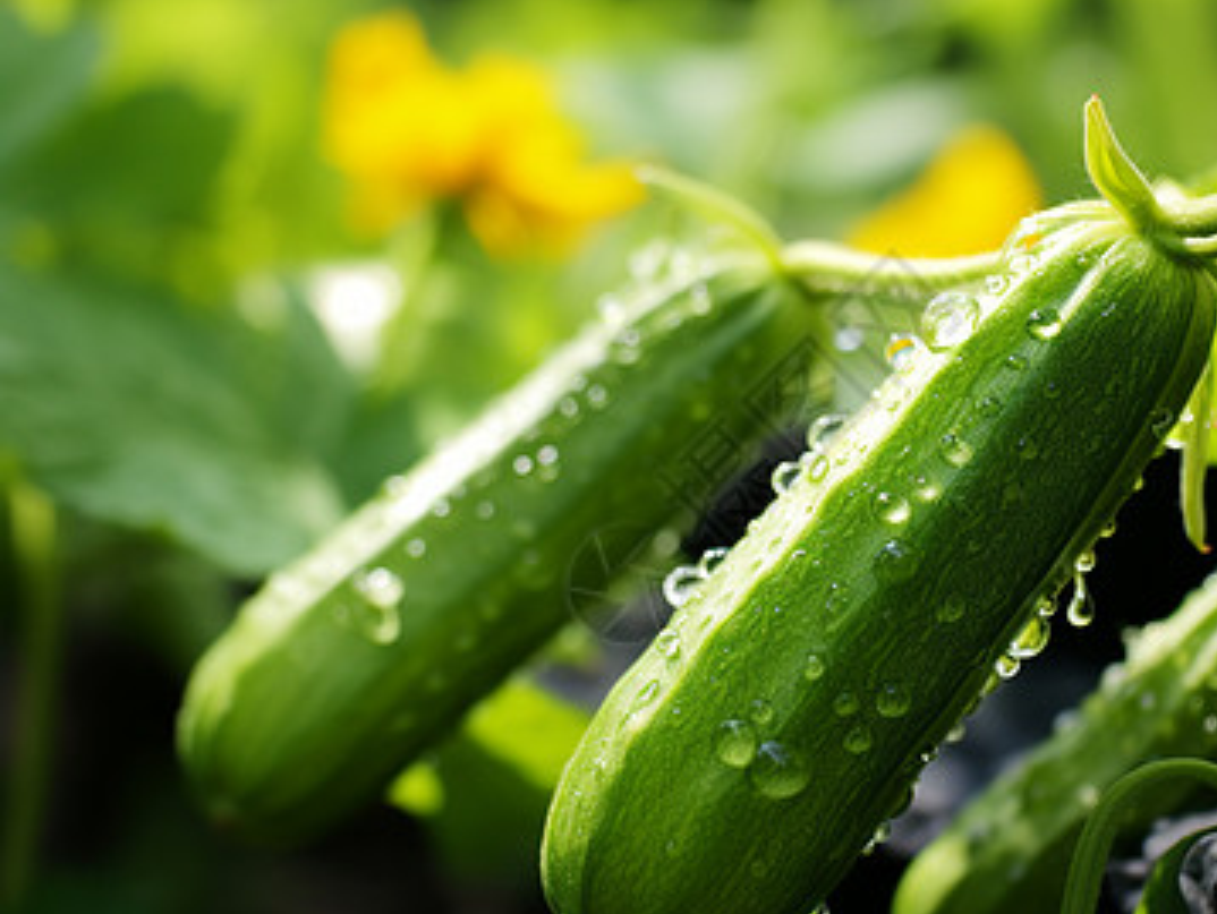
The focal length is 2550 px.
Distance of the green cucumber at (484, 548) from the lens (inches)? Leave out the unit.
12.5
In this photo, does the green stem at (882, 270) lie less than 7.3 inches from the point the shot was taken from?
No.
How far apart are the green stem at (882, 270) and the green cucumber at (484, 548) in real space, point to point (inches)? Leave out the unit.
2.4
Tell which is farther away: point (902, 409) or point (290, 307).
point (290, 307)
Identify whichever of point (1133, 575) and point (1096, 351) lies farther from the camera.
point (1133, 575)
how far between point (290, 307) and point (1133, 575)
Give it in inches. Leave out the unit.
6.3
